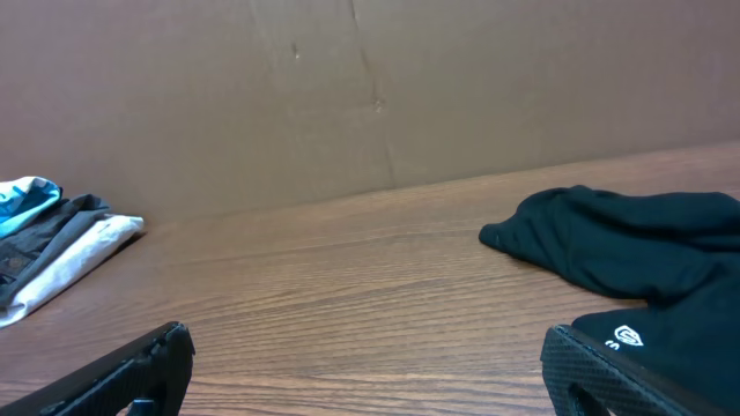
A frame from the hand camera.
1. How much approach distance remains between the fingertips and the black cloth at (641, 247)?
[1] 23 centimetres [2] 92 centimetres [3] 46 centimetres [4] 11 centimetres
1
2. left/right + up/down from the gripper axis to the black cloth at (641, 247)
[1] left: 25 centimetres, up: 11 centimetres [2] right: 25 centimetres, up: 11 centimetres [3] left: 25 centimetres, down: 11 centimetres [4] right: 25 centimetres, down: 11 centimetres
4
